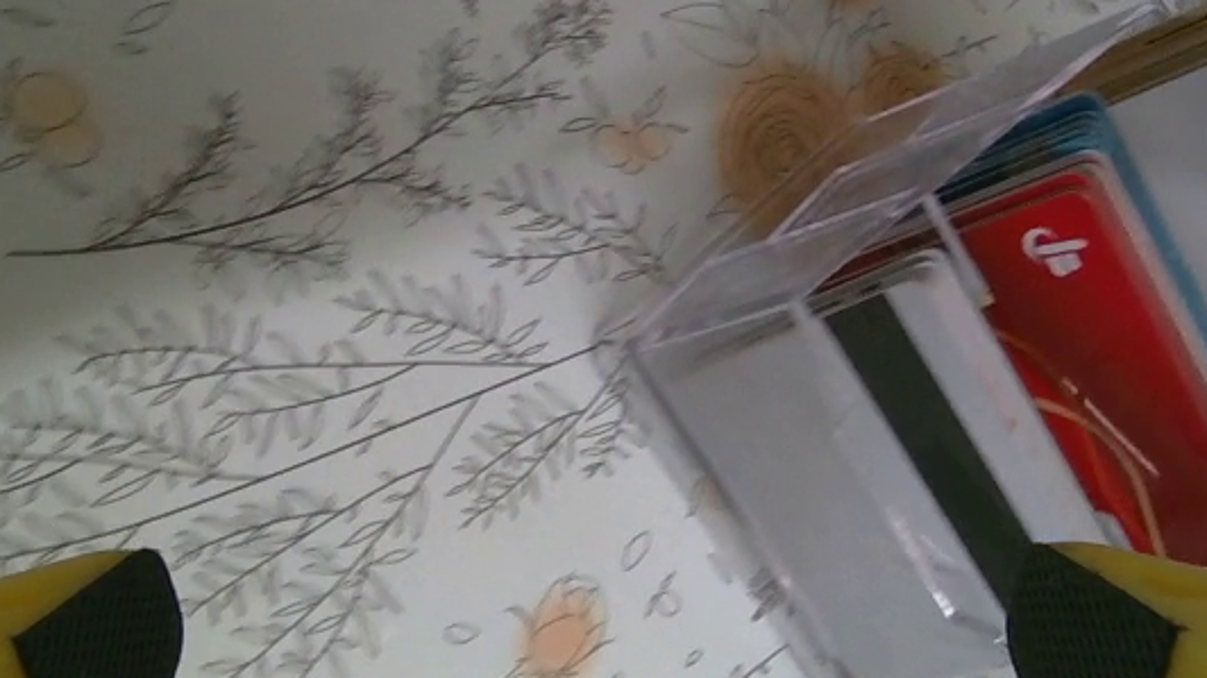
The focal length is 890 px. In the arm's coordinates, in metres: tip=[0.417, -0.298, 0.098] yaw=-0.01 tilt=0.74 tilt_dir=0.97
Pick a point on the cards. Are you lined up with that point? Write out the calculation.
Cards: at (1081, 354)
Where the gripper would land if it went straight down: (399, 507)
Error right in the image ≈ 0.115 m
Error up in the image ≈ 0.026 m
Image right, in the arm's axes = (cos(yaw), sin(yaw)) = (cos(-0.01), sin(-0.01)) = (1.000, -0.010)
Image up, in the arm's axes = (-sin(yaw), cos(yaw)) = (0.010, 1.000)
Move = error right × image right + error up × image up = 0.115 × (1.000, -0.010) + 0.026 × (0.010, 1.000) = (0.115, 0.025) m
Goal = tip + move = (0.417, -0.298) + (0.115, 0.025) = (0.532, -0.273) m
Length of the move = √(0.115² + 0.025²) = 0.118 m
Lined up (within 0.02 m)? 0.118 ≥ 0.02, so no
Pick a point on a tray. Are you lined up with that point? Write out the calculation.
Tray: at (797, 490)
Where the gripper would land if it went straight down: (399, 507)
Error right in the image ≈ 0.074 m
Error up in the image ≈ 0.001 m
Image right, in the arm's axes = (cos(yaw), sin(yaw)) = (cos(-0.01), sin(-0.01)) = (1.000, -0.010)
Image up, in the arm's axes = (-sin(yaw), cos(yaw)) = (0.010, 1.000)
Move = error right × image right + error up × image up = 0.074 × (1.000, -0.010) + 0.001 × (0.010, 1.000) = (0.074, 0.000) m
Goal = tip + move = (0.417, -0.298) + (0.074, 0.000) = (0.491, -0.298) m
Length of the move = √(0.074² + 0.000²) = 0.074 m
Lined up (within 0.02 m)? 0.074 ≥ 0.02, so no
